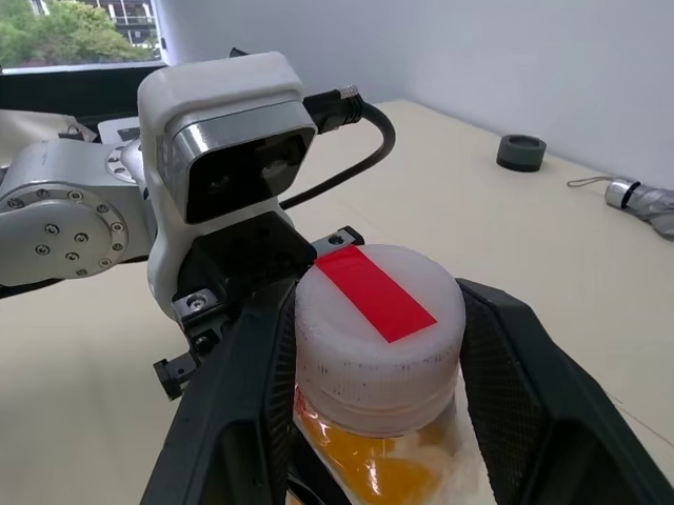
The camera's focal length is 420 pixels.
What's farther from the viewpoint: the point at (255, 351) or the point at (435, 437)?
The point at (435, 437)
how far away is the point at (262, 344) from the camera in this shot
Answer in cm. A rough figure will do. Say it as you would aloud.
Seven centimetres
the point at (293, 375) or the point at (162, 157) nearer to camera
The point at (293, 375)
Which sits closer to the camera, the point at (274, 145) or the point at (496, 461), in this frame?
The point at (496, 461)
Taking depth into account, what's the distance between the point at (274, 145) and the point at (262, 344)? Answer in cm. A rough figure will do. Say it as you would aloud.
Seven centimetres
